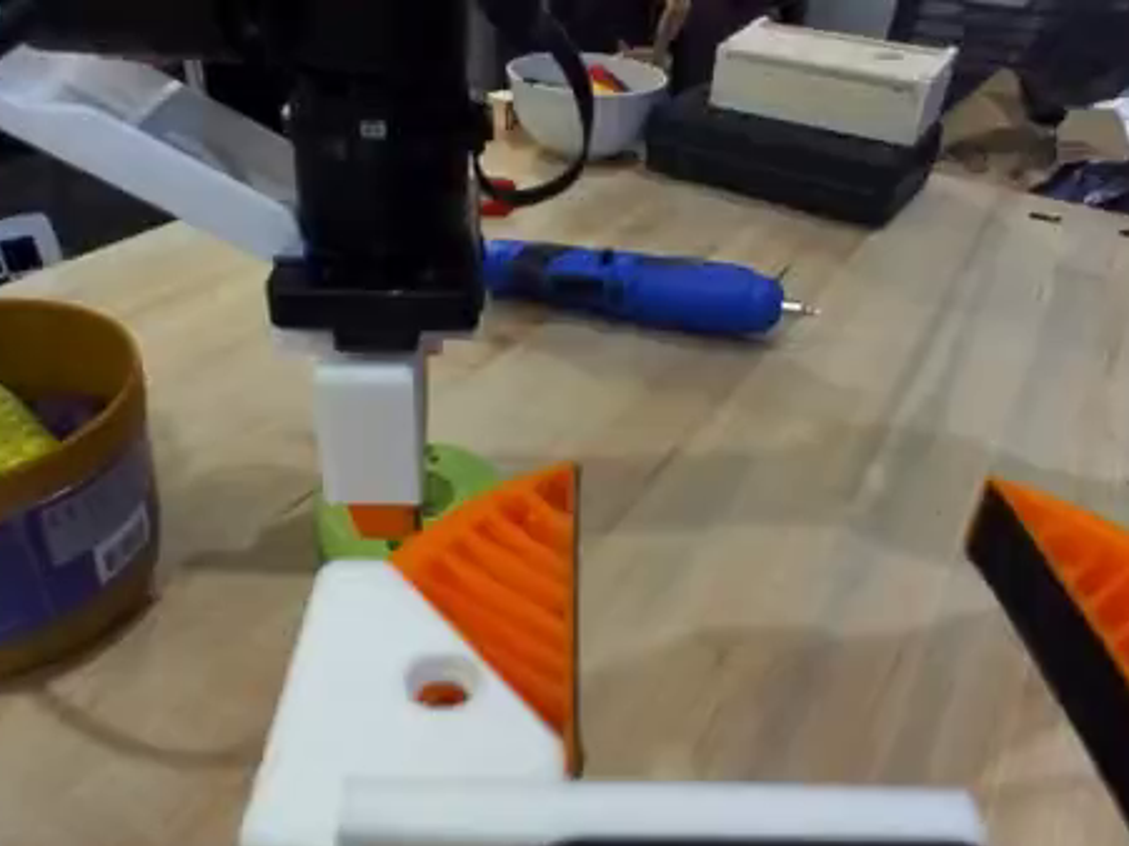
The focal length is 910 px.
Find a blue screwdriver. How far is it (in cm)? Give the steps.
Location: (659, 291)
Edges: (644, 323), (653, 256)
Apparent size = √((653 - 644)² + (323 - 256)²) = 68 px
Real size ≈ 4.3 cm
Depth = focal length · real size / apparent size = 910 · 4.3 / 68 = 57.5 cm
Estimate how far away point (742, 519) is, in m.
0.451
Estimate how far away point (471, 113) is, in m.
0.278
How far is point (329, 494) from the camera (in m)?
0.329
